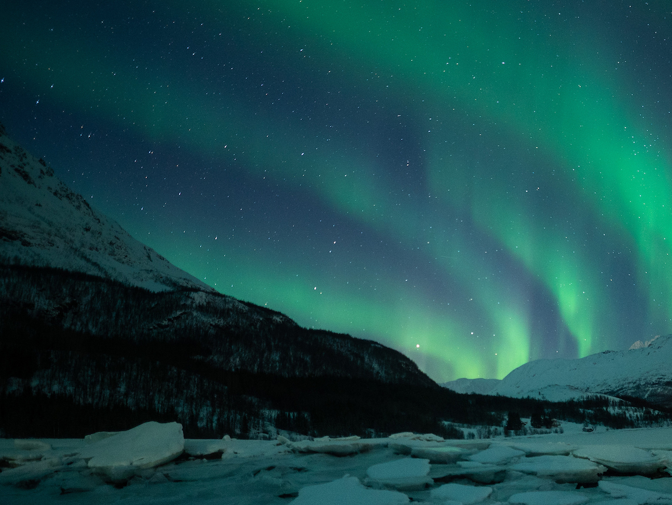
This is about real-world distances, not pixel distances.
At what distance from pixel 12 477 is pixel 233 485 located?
5.73 metres

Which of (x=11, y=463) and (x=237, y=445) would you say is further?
(x=237, y=445)

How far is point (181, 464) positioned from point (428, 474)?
7496 mm

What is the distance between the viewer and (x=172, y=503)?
35.3ft

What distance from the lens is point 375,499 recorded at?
1012cm

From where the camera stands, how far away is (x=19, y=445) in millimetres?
15586

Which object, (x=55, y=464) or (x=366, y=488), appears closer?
(x=366, y=488)

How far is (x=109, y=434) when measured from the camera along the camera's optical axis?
18000mm

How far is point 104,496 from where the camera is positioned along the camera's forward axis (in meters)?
11.4

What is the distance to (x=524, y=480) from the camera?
1214cm

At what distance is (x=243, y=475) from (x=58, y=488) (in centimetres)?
450

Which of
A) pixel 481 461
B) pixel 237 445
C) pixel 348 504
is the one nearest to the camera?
pixel 348 504

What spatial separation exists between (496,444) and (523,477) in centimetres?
542

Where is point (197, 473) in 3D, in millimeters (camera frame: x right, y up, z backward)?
(-3909, -6340, -13514)

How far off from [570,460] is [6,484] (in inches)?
599

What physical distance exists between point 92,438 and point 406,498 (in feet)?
42.0

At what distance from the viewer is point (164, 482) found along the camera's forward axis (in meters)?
12.7

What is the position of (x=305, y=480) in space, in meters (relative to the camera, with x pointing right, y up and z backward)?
(-0.82, -6.29, -12.81)

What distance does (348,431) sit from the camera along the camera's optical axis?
79.3 metres

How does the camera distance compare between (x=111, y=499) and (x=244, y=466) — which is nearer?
(x=111, y=499)

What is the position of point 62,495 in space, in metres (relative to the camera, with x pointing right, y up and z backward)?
(-6.44, -5.76, -11.38)

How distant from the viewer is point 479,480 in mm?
12557

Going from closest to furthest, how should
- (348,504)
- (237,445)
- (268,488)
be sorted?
(348,504), (268,488), (237,445)
